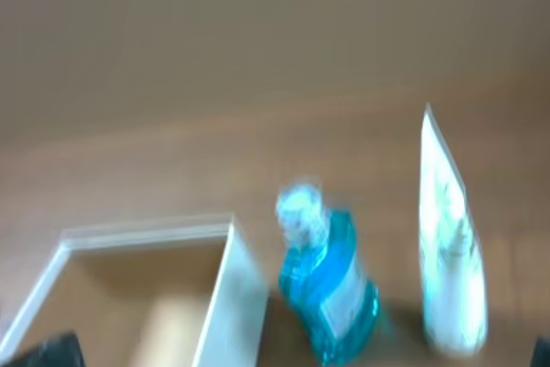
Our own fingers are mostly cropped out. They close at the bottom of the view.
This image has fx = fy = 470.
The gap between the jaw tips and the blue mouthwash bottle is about 9.6 in.
